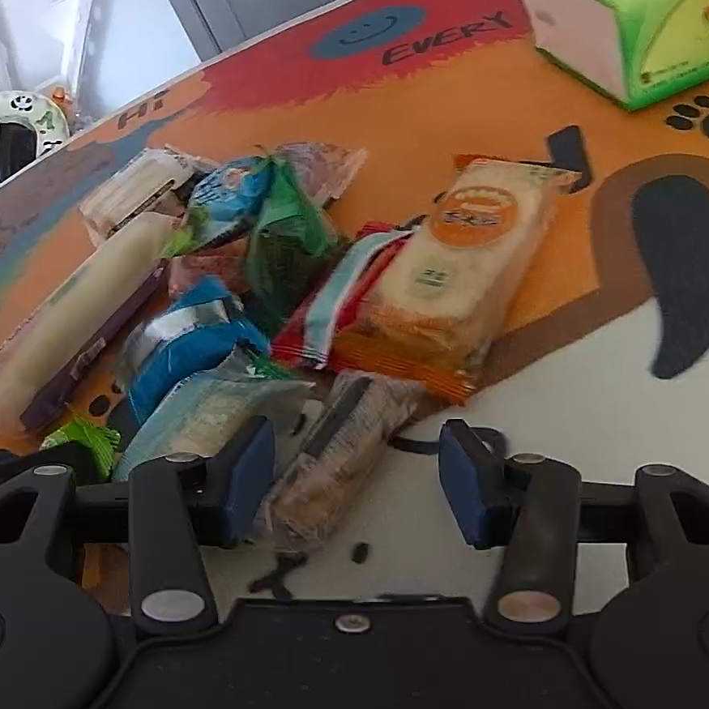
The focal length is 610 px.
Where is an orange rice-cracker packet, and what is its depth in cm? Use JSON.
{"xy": [432, 318], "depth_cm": 18.1}
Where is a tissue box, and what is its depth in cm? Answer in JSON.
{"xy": [680, 3], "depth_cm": 21.8}
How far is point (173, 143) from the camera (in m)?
0.427
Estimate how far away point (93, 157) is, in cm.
48.5
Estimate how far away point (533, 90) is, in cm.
29.8
